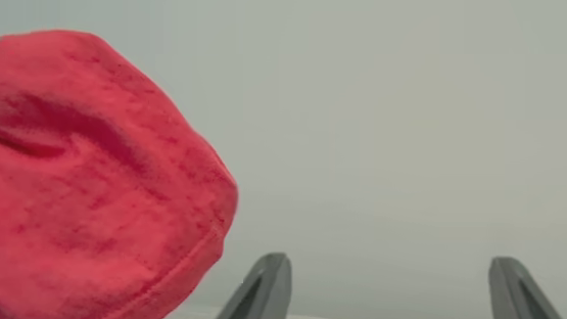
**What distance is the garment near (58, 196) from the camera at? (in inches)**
8.0

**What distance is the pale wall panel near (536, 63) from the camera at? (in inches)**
18.7

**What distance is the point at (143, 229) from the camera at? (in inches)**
8.3

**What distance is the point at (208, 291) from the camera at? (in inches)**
28.5

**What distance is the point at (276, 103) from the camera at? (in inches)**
24.2

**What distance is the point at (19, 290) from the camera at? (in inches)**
7.2

